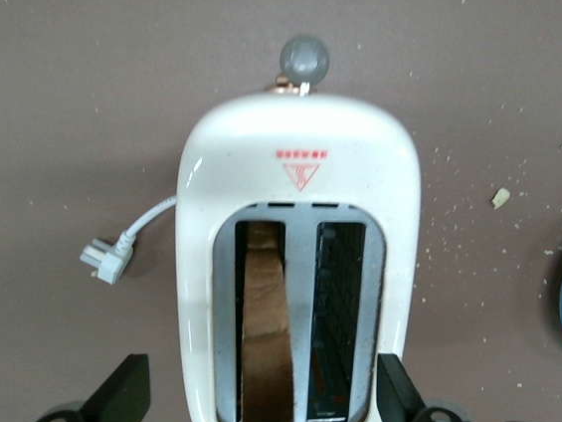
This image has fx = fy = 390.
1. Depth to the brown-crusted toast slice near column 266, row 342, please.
Close to 0.147 m.
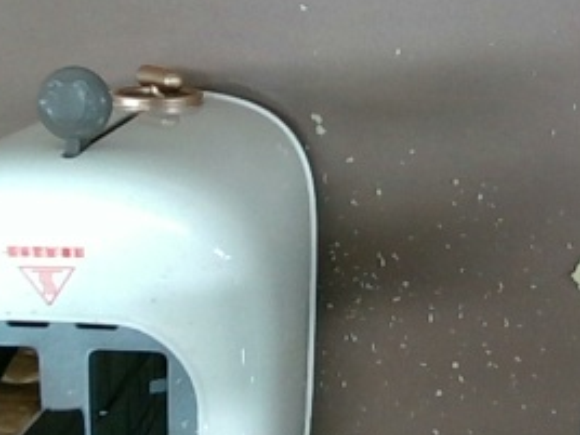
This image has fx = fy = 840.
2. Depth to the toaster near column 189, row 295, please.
Close to 0.271 m.
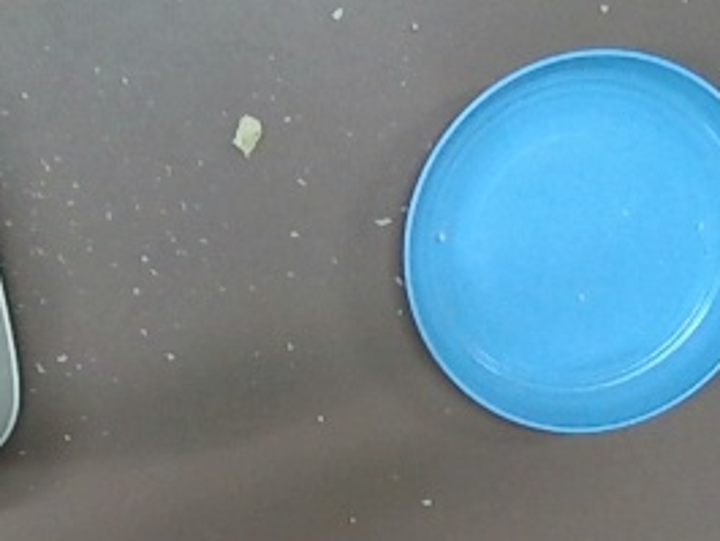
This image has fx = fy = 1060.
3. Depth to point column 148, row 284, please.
Close to 0.560 m.
